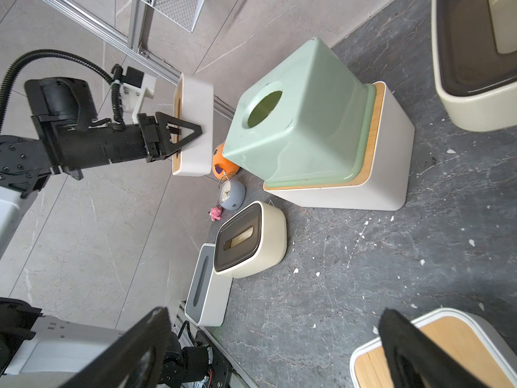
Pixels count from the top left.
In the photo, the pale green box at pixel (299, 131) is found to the right of the gripper.
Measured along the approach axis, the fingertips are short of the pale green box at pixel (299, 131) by 15.2 cm.
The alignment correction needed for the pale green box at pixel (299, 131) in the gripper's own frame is 1.8 cm right and 4.5 cm up.
